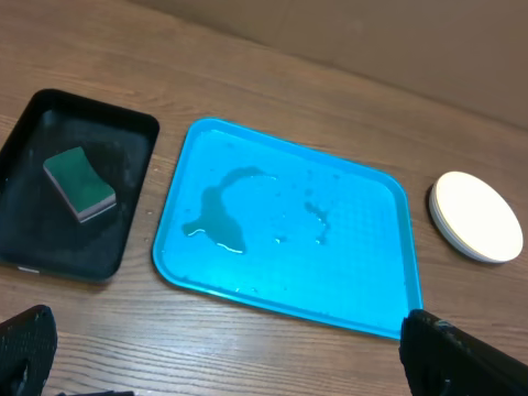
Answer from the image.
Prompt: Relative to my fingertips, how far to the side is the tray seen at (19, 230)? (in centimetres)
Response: Left 26.4 cm

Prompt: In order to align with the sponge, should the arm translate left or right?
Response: Left

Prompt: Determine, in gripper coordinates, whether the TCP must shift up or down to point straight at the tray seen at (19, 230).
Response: Down

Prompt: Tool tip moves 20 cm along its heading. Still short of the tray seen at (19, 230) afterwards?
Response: Yes

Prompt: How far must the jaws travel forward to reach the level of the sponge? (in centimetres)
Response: 35.4 cm

